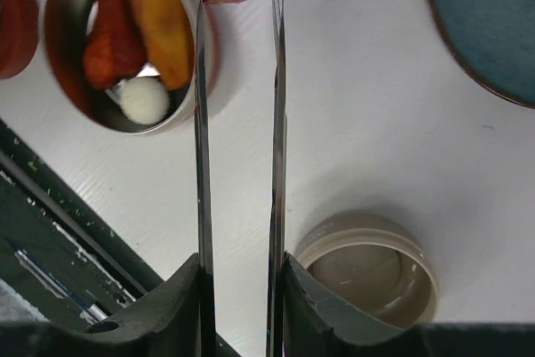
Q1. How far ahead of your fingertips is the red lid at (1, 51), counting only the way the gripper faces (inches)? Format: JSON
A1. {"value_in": 7.8}

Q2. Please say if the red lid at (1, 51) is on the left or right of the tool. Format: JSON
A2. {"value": "left"}

